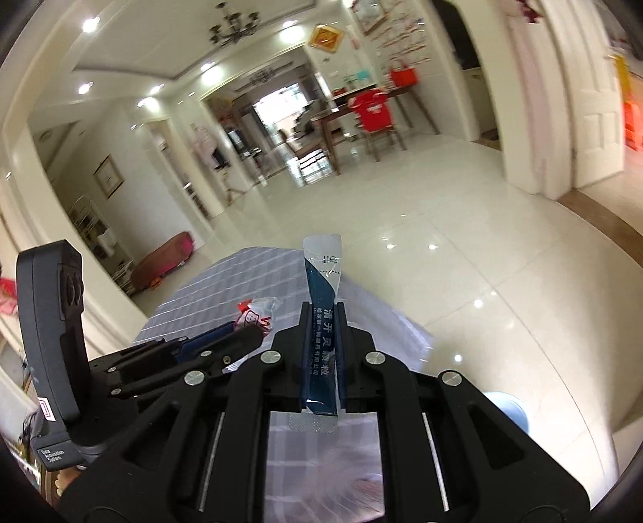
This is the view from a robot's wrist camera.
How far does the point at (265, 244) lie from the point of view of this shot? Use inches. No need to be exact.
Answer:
84 in
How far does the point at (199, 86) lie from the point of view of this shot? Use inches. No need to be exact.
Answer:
125 in
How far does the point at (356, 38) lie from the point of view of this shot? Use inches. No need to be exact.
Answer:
112 in
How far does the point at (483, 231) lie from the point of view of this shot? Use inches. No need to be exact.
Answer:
44 in
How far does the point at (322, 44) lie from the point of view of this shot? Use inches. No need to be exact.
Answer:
122 in
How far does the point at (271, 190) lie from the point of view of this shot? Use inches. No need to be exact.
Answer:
137 in
